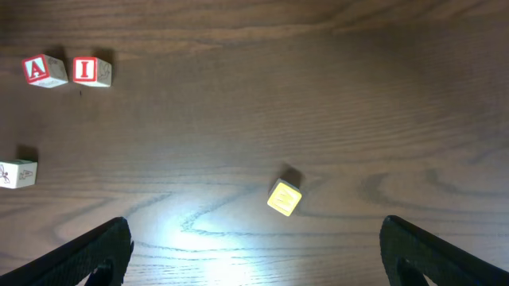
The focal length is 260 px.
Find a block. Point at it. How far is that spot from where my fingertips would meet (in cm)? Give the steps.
Where the fingertips would meet: pixel (251, 236), depth ≈ 9.5 cm
Block: pixel (43, 67), depth ≈ 31.1 cm
Forward = object depth - fingertip depth = 31.1 - 9.5 = 21.6 cm
Right of the fingertips ≈ -25.4 cm
Down from the fingertips ≈ -12.6 cm
Straight-line distance = √(forward² + right² + down²) = √(21.6² + (-25.4)² + (-12.6)²) = 35.6 cm
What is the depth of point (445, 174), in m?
0.314
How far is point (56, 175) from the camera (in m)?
0.344
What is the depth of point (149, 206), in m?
0.337
